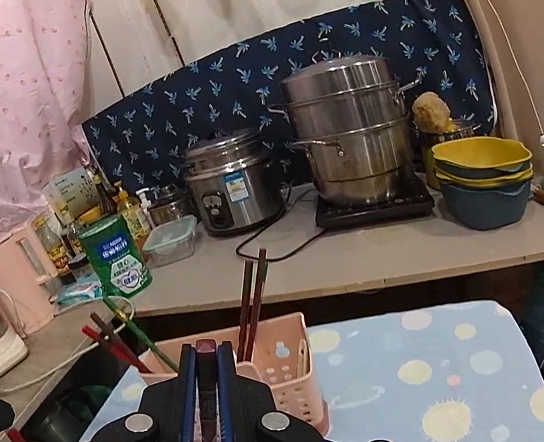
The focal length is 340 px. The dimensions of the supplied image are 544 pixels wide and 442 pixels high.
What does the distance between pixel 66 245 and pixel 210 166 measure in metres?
0.577

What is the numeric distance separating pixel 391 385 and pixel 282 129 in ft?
2.890

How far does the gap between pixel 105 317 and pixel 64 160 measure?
0.772m

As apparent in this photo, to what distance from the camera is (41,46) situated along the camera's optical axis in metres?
0.948

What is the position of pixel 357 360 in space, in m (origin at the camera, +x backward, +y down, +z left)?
(-0.454, 0.191, -0.127)

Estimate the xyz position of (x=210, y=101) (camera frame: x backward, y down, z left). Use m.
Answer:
(-1.099, -0.401, 0.191)

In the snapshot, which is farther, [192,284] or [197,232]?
[197,232]

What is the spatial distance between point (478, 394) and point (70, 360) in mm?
659

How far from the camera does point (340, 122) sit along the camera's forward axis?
703mm

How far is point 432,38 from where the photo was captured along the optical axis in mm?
856

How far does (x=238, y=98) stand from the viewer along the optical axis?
1079 millimetres

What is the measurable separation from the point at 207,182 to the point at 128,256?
28.2 centimetres

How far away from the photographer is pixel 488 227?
24.16 inches

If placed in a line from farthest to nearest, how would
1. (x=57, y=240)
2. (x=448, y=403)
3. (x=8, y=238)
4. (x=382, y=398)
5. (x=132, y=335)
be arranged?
(x=57, y=240), (x=132, y=335), (x=8, y=238), (x=382, y=398), (x=448, y=403)

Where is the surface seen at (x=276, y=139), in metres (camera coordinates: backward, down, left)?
(-1.126, -0.267, -0.021)

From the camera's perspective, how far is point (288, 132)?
3.642 feet

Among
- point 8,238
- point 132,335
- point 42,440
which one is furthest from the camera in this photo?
point 132,335

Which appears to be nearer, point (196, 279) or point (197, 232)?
point (196, 279)

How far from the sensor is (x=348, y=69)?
2.158 feet

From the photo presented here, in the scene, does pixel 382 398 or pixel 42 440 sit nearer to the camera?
pixel 382 398

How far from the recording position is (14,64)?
0.856 metres

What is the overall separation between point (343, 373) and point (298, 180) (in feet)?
2.681

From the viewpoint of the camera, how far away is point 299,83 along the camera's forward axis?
0.721 meters
